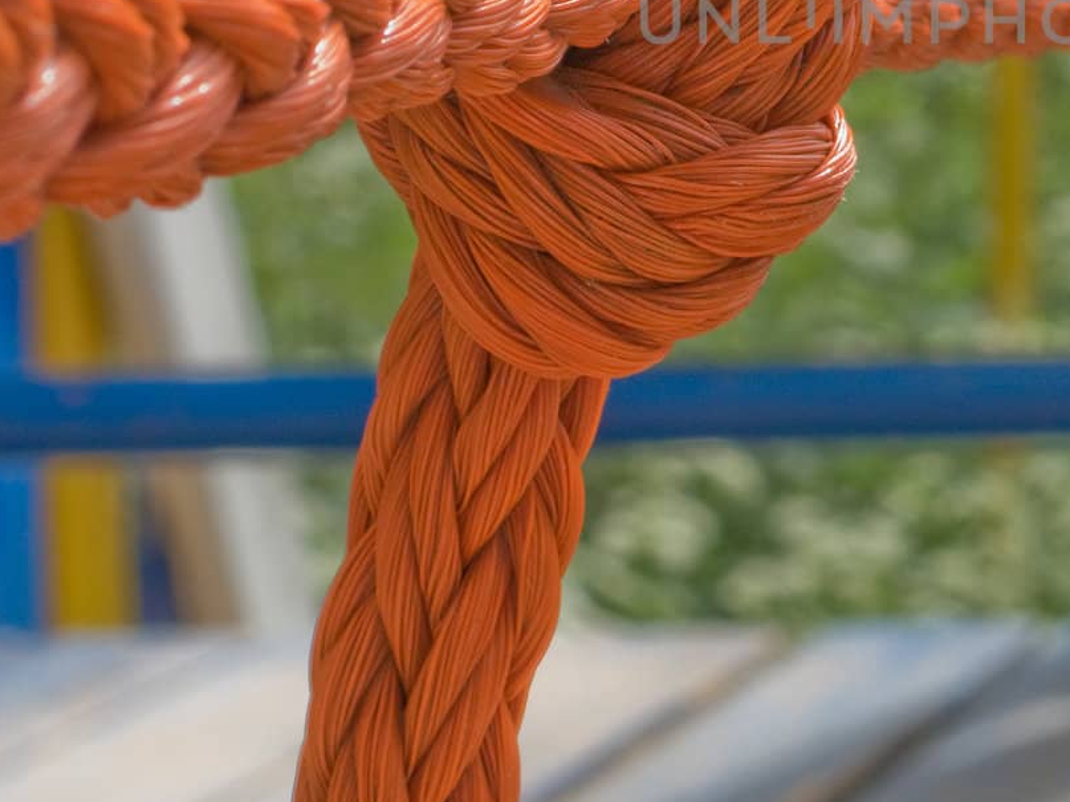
1. Measure how far the spot at 479,512 and the yellow pole at 81,483 are from each other.
Options: 58.4 in | 467.3 in | 116.8 in | 233.6 in
58.4 in
2. Measure how far the spot at 263,80 and the spot at 491,369 are from each other.
Options: 5.2 in | 9.8 in | 2.7 in | 18.4 in
5.2 in
3. The yellow pole at 81,483 — depth?
Options: 43.8 in | 98.6 in | 65.7 in
98.6 in
4. What's the range from the camera to the spot at 263,80?
Options: 18.8 in | 40.6 in
40.6 in
5. please estimate depth for the spot at 668,169
Options: 23.9 in | 42.9 in | 76.9 in
42.9 in
6. From where this photo was taken, how far away is the spot at 479,512?
Options: 43.4 in | 22.9 in | 12.1 in
43.4 in
7. How far into the scene is the spot at 491,369, counting from the camera?
Options: 23.7 in | 43.7 in
43.7 in
